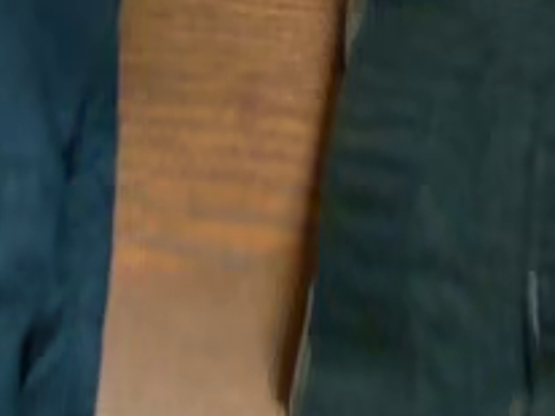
The estimated depth of point (172, 183) from the camera is 36.9 centimeters.
From where the picture was taken, point (65, 14) is about 32.8 centimeters away.
In this image, the depth of point (154, 363) is roughly 36.1 centimeters.
Seen from the camera, point (325, 186) lies at a depth of 35.8 centimeters.
